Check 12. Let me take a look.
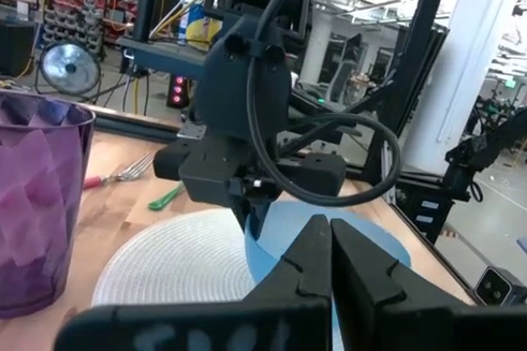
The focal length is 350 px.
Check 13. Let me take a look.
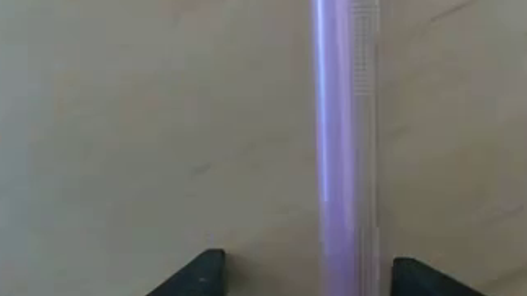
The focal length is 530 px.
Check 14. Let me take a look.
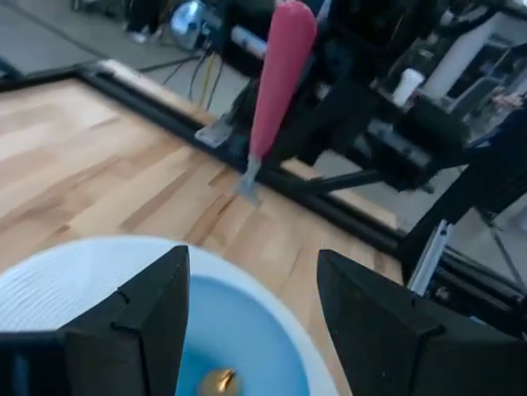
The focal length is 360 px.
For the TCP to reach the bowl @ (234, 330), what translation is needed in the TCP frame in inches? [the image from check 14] Move 0in left, 7in down and 7in forward.
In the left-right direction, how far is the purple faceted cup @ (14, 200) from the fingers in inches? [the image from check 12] Just about 7in left.
